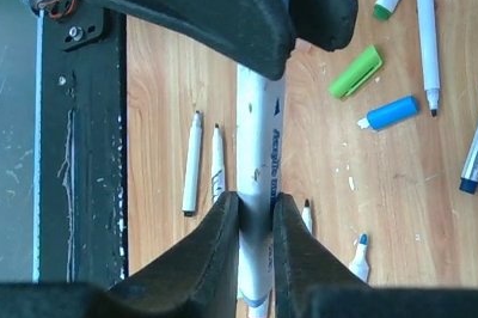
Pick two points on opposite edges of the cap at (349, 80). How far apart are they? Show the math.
True span ~ 4.0 cm
Edge pixels: (334, 96), (378, 52)
Apparent span = sqrt((378 - 334)**2 + (96 - 52)**2) = 62 px
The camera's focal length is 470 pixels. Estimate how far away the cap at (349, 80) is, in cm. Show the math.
Distance = focal length * true span / apparent span = 470 * 4.0 / 62 = 30.3 cm
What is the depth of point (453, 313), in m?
0.033
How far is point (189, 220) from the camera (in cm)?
37.3
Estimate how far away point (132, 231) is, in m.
0.405
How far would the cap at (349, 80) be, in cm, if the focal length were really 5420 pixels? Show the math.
Distance = focal length * true span / apparent span = 5420 * 4.0 / 62 = 349.7 cm
